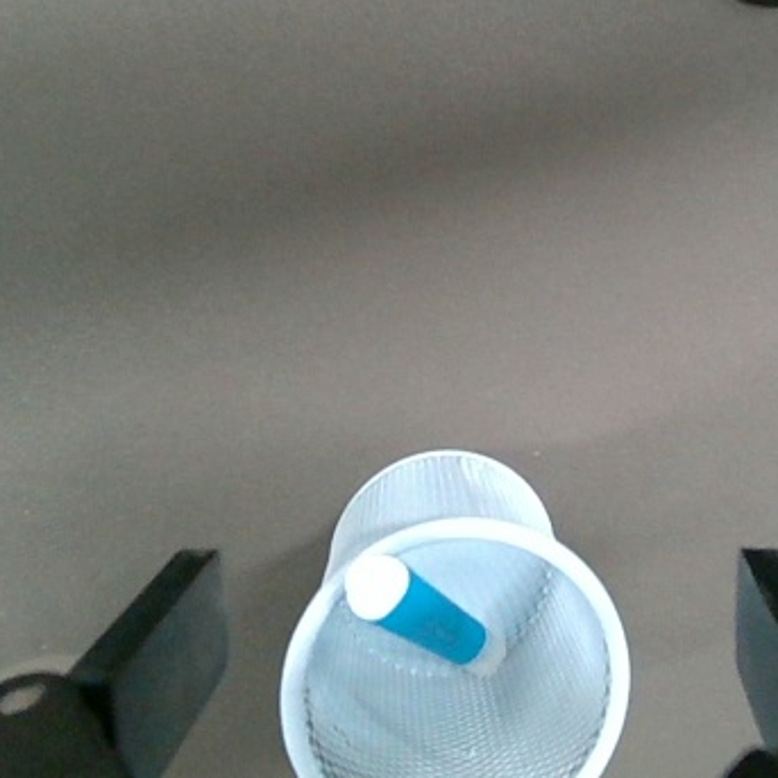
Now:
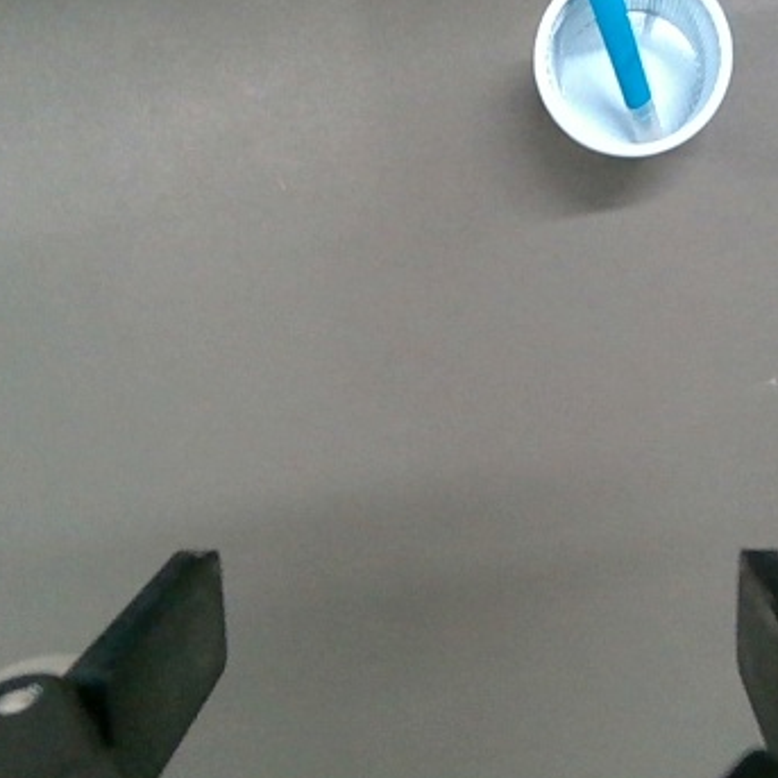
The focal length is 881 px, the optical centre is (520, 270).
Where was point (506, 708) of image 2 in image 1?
out of view
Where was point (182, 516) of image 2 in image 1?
out of view
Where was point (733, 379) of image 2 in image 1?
out of view
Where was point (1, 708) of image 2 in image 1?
on the gripper
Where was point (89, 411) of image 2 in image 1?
out of view
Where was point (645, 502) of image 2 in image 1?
out of view
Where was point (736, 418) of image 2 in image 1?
out of view
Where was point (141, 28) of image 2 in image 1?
out of view
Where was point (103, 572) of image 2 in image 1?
out of view
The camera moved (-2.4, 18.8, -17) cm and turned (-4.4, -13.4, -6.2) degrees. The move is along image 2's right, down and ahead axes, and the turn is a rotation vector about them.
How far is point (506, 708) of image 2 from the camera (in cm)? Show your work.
Same point in image 1: out of view, so can't triangulate
Depth ≈ 53.8 cm
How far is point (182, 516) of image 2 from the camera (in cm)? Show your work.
Same point in image 1: out of view, so can't triangulate
Depth ≈ 54.6 cm
